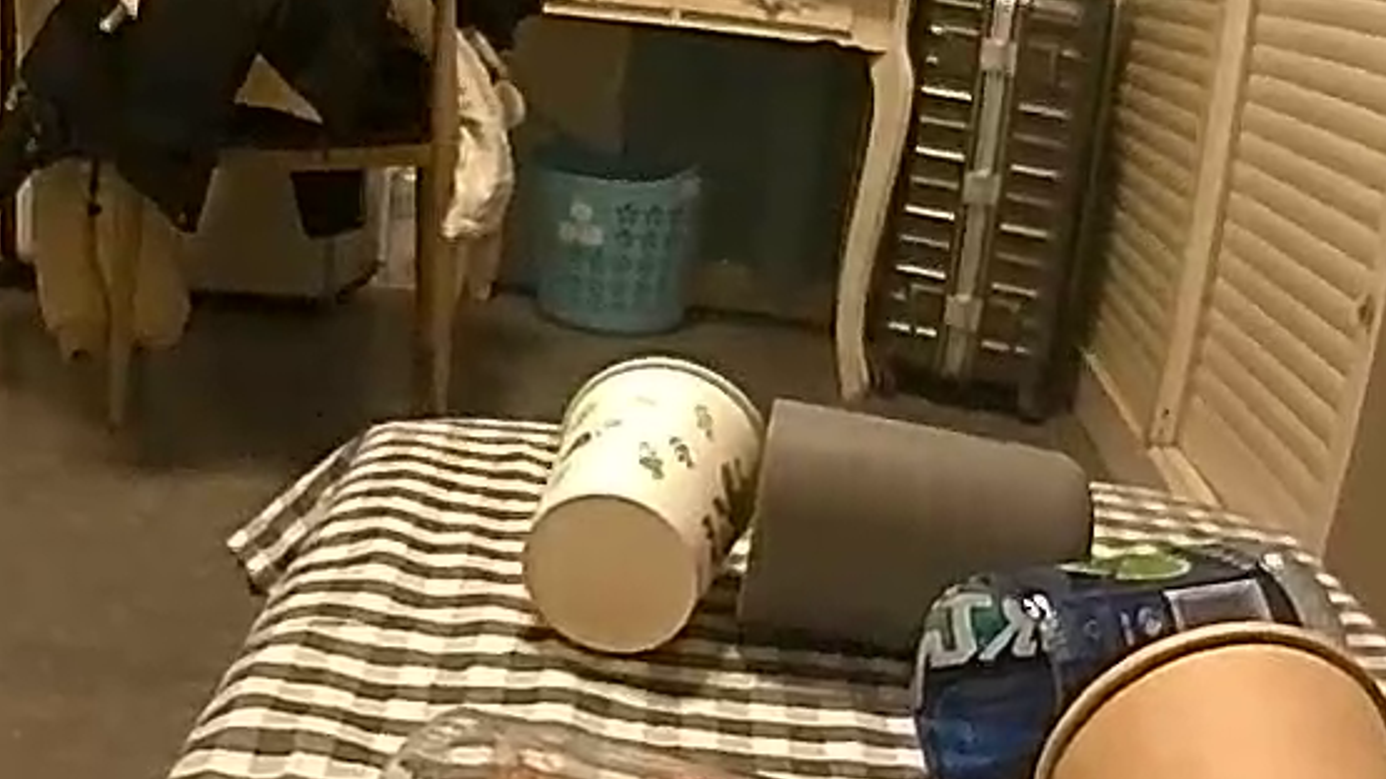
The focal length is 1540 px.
Would the brown paper cup at (x=1239, y=752) have to move rightward in the image to sit directly above or below the grey roll?
No.
If the brown paper cup at (x=1239, y=752) is struck on the side facing toward the grey roll, which way does it get knocked from the camera's view, right or left?
Right.
In 'the brown paper cup at (x=1239, y=752) is ___ the camera than the grey roll', which phrase, farther from or closer to, would make the sentence wrong?
Farther from.
